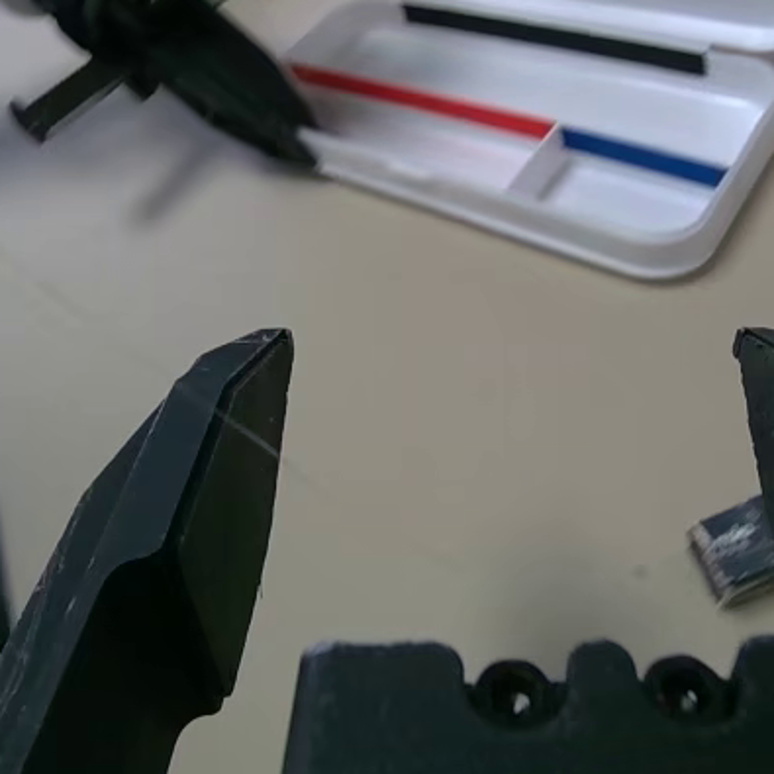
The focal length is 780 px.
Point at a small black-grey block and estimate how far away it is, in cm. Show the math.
Location: (741, 547)
Opposite edges: (721, 512), (756, 595)
Size in pixels = √((756 - 721)² + (595 - 512)²) = 90 px
Real size ≈ 1.9 cm
Depth = focal length · real size / size in pixels = 780 · 1.9 / 90 = 16.5 cm
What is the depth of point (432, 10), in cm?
33.5
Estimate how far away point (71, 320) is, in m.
0.284
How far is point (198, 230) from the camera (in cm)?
29.7
